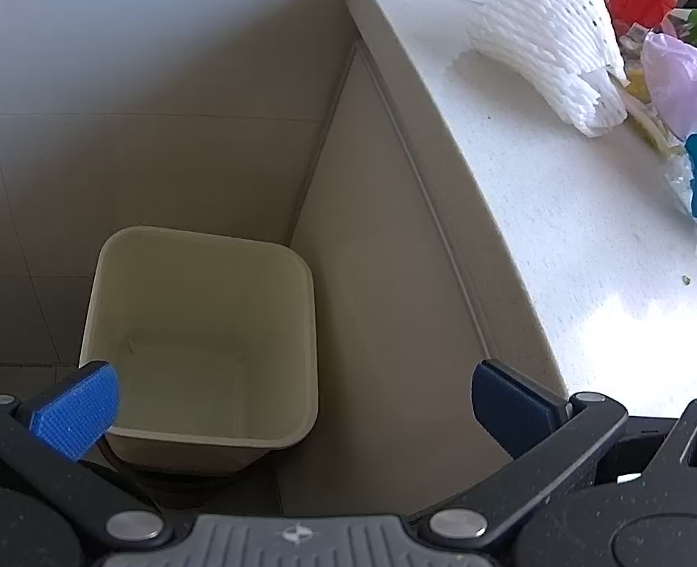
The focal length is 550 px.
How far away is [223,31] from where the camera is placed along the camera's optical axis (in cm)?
47.0

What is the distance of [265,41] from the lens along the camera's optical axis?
0.493 meters

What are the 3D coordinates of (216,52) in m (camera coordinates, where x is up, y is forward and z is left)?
(0.224, 0.487, 0.127)

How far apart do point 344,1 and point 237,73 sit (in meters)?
0.132

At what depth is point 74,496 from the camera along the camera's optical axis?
0.064 metres

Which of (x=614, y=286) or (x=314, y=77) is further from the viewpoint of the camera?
(x=314, y=77)

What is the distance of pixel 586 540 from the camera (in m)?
0.059

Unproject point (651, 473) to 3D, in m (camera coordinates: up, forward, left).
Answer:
(-0.030, 0.072, -0.047)

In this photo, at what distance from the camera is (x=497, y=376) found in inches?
5.18

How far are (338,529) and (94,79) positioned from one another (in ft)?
1.739

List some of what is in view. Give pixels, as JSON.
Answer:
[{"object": "table", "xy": [542, 208]}, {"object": "cream waste bin", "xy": [201, 326]}]

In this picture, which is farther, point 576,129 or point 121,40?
point 121,40

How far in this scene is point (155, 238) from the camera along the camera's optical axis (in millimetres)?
604

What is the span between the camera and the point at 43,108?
0.478 meters

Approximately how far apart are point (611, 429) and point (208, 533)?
7.0 centimetres

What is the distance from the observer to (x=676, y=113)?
0.323 meters

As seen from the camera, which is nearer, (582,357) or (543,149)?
(582,357)

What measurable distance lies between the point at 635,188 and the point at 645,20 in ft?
0.666
